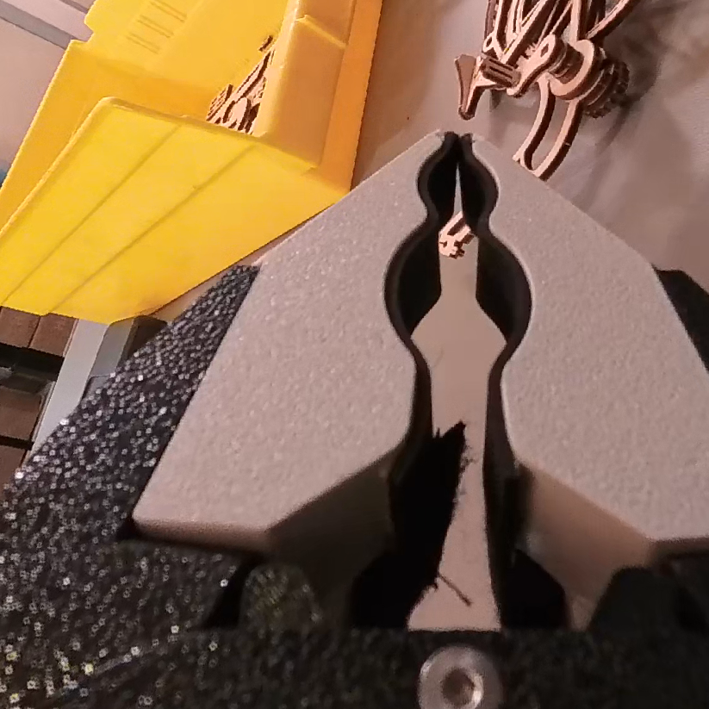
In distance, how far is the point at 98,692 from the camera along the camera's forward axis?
0.059m

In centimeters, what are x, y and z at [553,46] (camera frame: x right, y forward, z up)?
(5.0, 15.8, 7.8)

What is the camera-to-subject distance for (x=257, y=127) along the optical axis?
25.7 cm

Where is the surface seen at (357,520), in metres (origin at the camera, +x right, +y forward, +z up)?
(0.001, 0.075, -0.015)

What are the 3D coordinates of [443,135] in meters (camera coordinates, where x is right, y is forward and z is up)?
(0.017, 0.127, 0.043)

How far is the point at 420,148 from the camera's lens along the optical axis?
11.9 cm

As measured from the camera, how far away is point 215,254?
36.4cm

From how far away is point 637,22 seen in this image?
6.92 inches

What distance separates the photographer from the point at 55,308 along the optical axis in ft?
1.506

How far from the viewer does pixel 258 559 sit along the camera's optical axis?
7.0cm

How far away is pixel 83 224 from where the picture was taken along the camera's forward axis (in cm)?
33.5

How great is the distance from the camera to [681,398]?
0.247 feet
